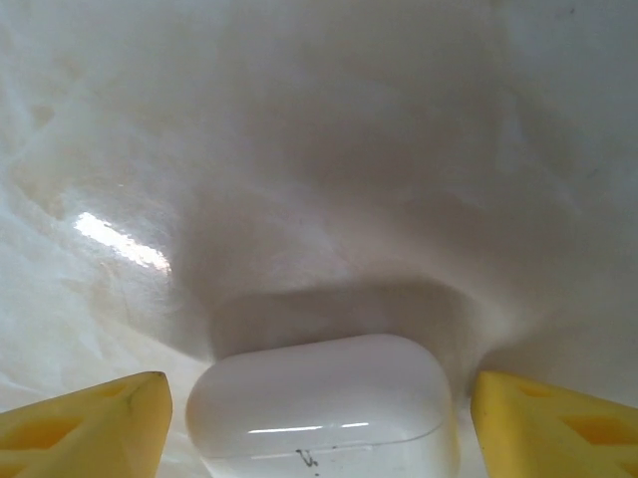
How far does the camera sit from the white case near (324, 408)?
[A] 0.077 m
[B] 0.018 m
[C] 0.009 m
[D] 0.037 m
A
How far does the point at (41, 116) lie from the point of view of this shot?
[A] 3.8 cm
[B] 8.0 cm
B
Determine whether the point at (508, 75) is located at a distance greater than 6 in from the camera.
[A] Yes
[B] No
B
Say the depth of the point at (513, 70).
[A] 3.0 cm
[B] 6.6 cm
B
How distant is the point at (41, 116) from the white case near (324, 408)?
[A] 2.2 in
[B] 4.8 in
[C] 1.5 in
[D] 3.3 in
D
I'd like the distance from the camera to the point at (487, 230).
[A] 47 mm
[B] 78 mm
B
